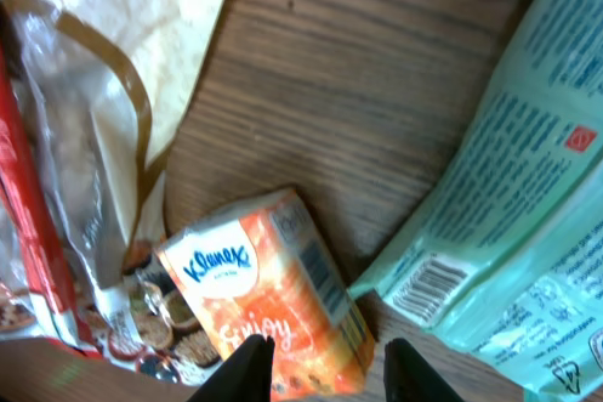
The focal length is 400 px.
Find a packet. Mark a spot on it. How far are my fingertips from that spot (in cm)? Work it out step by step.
Where the fingertips would meet: at (330, 356), depth ≈ 9.5 cm
Packet: at (246, 261), depth ≈ 12.5 cm
Forward = object depth - fingertip depth = 12.5 - 9.5 = 3.0 cm
Right of the fingertips ≈ -2.7 cm
Down from the fingertips ≈ -1.9 cm
Total distance = √(forward² + right² + down²) = √(3.0² + (-2.7)² + (-1.9)²) = 4.5 cm
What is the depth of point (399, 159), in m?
0.126
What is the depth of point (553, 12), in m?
0.079
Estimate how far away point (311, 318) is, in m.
0.127
